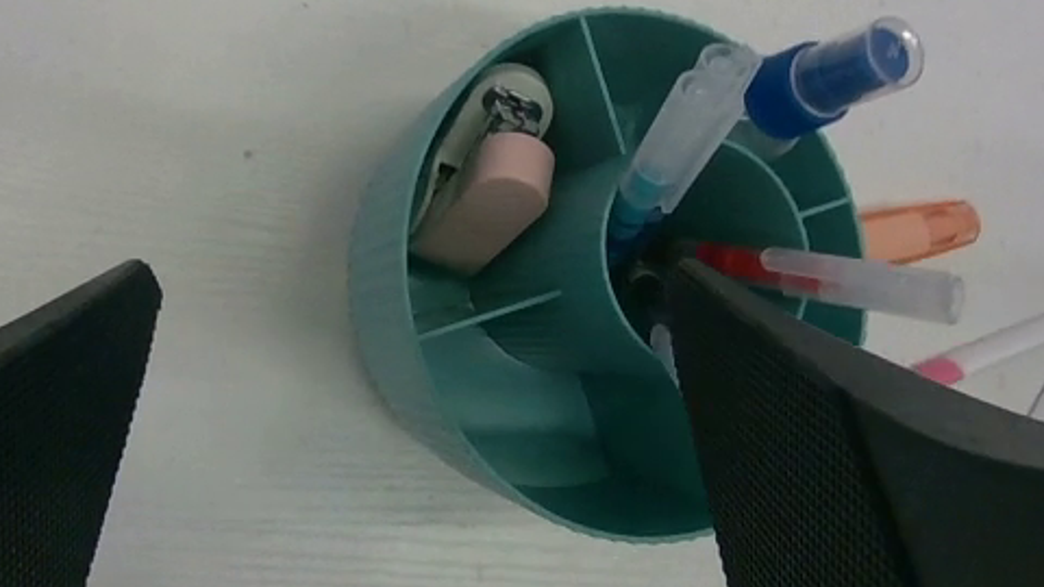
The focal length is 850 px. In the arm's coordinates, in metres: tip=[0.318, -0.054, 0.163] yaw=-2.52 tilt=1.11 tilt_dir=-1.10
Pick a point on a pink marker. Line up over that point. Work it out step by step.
Pink marker: pixel (988, 351)
Going straight down, the gripper lands at: (282, 351)
Error right in the image ≈ 0.321 m
Error up in the image ≈ 0.005 m
Image right, in the arm's axes = (cos(yaw), sin(yaw)) = (cos(-2.52), sin(-2.52)) = (-0.813, -0.582)
Image up, in the arm's axes = (-sin(yaw), cos(yaw)) = (0.582, -0.813)
Move = error right × image right + error up × image up = 0.321 × (-0.813, -0.582) + 0.005 × (0.582, -0.813) = (-0.258, -0.191) m
Goal = tip + move = (0.318, -0.054) + (-0.258, -0.191) = (0.060, -0.245) m
Length of the move = √((-0.258)² + (-0.191)²) = 0.321 m
Lined up already (within 0.02 m)? 0.321 ≥ 0.02, so no
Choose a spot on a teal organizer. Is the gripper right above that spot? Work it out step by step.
Teal organizer: pixel (514, 368)
Going straight down, the gripper lands at: (282, 351)
Error right in the image ≈ 0.076 m
Error up in the image ≈ -0.006 m
Image right, in the arm's axes = (cos(yaw), sin(yaw)) = (cos(-2.52), sin(-2.52)) = (-0.813, -0.582)
Image up, in the arm's axes = (-sin(yaw), cos(yaw)) = (0.582, -0.813)
Move = error right × image right + error up × image up = 0.076 × (-0.813, -0.582) + (-0.006) × (0.582, -0.813) = (-0.065, -0.039) m
Goal = tip + move = (0.318, -0.054) + (-0.065, -0.039) = (0.253, -0.093) m
Length of the move = √((-0.065)² + (-0.039)²) = 0.076 m
Lined up (within 0.02 m)? 0.076 ≥ 0.02, so no
